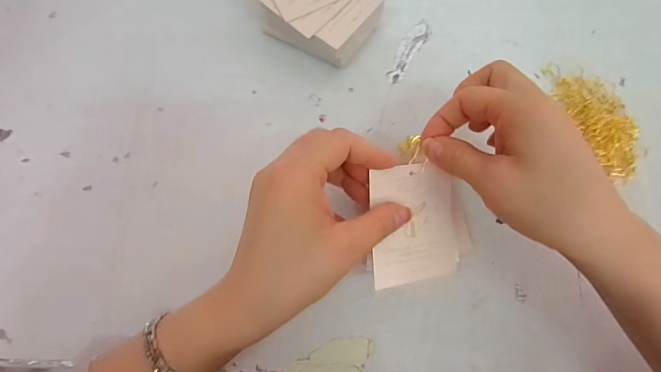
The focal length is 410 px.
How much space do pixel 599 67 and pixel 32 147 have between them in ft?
1.558

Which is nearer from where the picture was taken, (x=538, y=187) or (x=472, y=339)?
(x=538, y=187)

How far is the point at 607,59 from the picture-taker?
34.5 cm

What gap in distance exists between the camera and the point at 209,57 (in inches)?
14.17

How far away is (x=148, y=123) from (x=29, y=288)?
0.498ft

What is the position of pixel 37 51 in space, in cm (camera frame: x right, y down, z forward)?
(-26.0, -11.9, 36.4)

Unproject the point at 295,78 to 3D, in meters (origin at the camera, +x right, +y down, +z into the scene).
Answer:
(-0.030, -0.091, 0.349)

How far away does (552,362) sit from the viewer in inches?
11.14

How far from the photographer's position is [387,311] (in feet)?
0.960

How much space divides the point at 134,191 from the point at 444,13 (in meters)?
0.304

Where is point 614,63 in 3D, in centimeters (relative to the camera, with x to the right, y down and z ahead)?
(23.6, -10.2, 34.2)

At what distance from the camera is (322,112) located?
34.1 centimetres

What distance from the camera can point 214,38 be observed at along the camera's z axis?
36.6 cm

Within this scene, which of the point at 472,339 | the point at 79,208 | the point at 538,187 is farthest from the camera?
the point at 79,208

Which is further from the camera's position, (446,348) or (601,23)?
(601,23)

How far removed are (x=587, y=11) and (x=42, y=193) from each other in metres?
0.483

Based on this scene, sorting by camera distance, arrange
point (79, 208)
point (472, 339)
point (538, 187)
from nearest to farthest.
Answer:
point (538, 187)
point (472, 339)
point (79, 208)

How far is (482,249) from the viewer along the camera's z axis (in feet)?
0.987

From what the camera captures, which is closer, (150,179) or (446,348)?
(446,348)

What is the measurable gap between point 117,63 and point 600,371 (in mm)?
443

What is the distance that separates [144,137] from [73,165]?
0.059m

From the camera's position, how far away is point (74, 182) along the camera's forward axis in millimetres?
331

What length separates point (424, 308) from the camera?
292 mm
